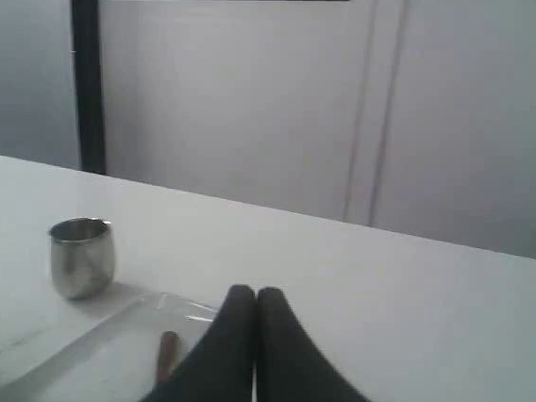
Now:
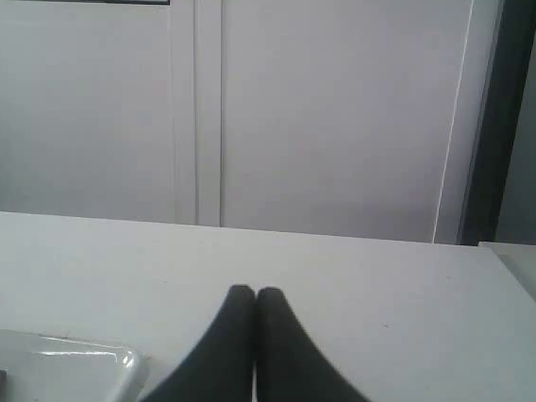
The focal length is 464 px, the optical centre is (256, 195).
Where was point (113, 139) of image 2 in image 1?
[277, 132]
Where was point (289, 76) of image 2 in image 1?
[471, 77]
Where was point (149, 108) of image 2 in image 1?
[315, 104]
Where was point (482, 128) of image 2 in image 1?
out of view
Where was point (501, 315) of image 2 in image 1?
out of view
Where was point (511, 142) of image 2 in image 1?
out of view
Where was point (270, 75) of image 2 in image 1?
[449, 74]
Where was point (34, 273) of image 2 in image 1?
[202, 249]
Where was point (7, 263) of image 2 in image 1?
[180, 237]
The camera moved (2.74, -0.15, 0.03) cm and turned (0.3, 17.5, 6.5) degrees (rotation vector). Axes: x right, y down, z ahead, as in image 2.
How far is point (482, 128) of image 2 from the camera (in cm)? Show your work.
Match in image 1: out of view, so can't triangulate
Depth by eye ~ 95.1 cm
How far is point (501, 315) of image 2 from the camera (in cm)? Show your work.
Match in image 1: out of view, so can't triangulate
Depth by eye ~ 50.6 cm
